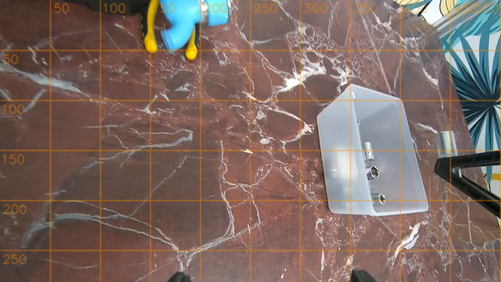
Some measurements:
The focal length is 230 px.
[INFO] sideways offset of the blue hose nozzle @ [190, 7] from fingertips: 80 mm left
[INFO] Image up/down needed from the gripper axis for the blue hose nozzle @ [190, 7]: up
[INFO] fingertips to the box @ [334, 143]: 226 mm
